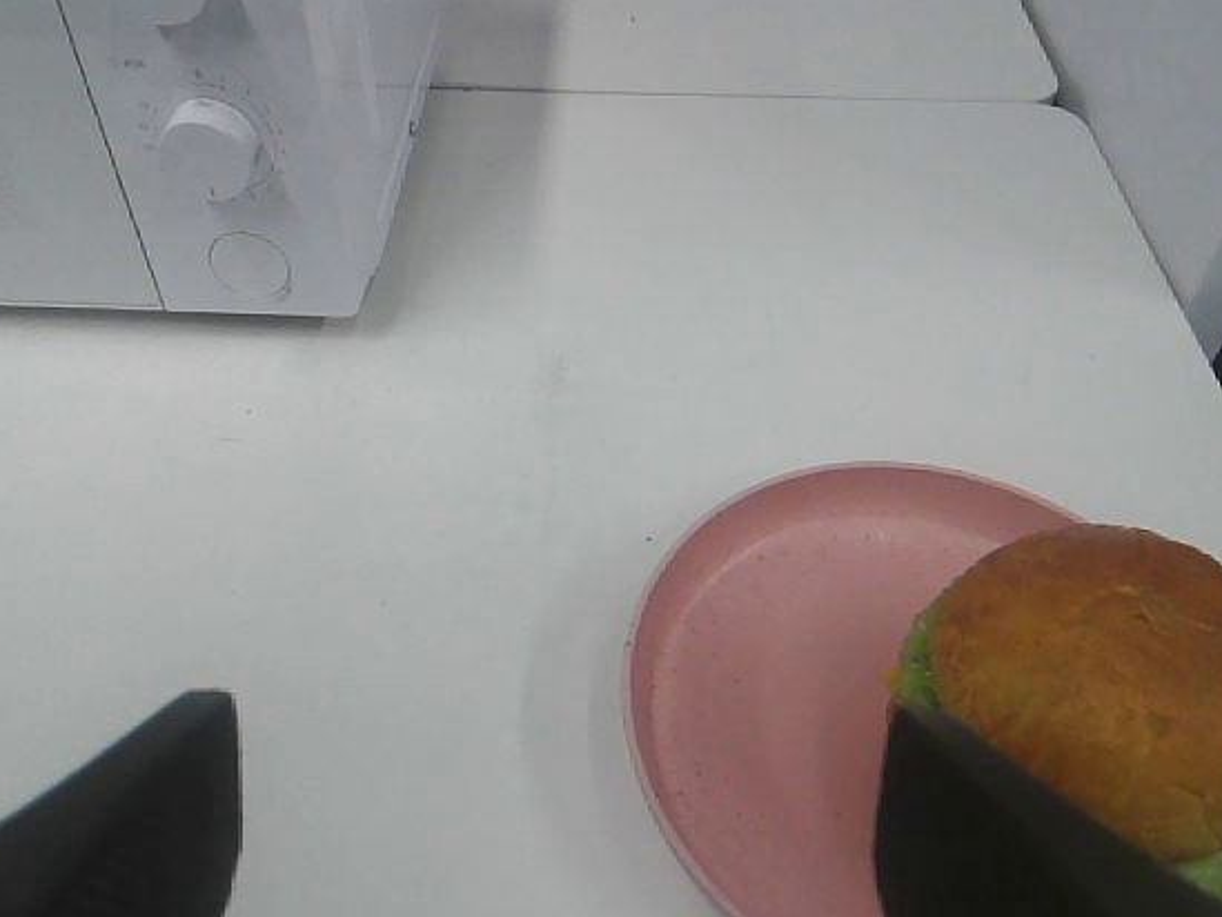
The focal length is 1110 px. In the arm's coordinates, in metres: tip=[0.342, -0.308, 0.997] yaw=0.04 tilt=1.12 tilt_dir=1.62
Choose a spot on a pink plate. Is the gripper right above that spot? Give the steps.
Pink plate: pixel (769, 642)
Where the gripper would land: below the picture
Offset right in the picture: about 0.080 m
Offset up in the picture: about 0.182 m
Picture right, in the arm's axes = (cos(yaw), sin(yaw)) = (cos(0.04), sin(0.04)) = (0.999, 0.040)
Picture up, in the arm's axes = (-sin(yaw), cos(yaw)) = (-0.040, 0.999)
Move = offset right * picture right + offset up * picture up = 0.080 * (0.999, 0.040) + 0.182 * (-0.040, 0.999) = (0.073, 0.185) m
Target = tip + move = (0.342, -0.308) + (0.073, 0.185) = (0.415, -0.123) m
Distance to move = sqrt(0.073^2 + 0.185^2) = 0.199 m
Lined up (within 0.02 m)? 0.199 >= 0.02, so no
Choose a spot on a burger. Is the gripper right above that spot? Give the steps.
Burger: pixel (1116, 664)
Where the gripper would land: below the picture
Offset right in the picture: about 0.142 m
Offset up in the picture: about 0.102 m
Picture right, in the arm's axes = (cos(yaw), sin(yaw)) = (cos(0.04), sin(0.04)) = (0.999, 0.040)
Picture up, in the arm's axes = (-sin(yaw), cos(yaw)) = (-0.040, 0.999)
Move = offset right * picture right + offset up * picture up = 0.142 * (0.999, 0.040) + 0.102 * (-0.040, 0.999) = (0.138, 0.108) m
Target = tip + move = (0.342, -0.308) + (0.138, 0.108) = (0.480, -0.200) m
Distance to move = sqrt(0.138^2 + 0.108^2) = 0.175 m
Lined up (within 0.02 m)? 0.175 >= 0.02, so no
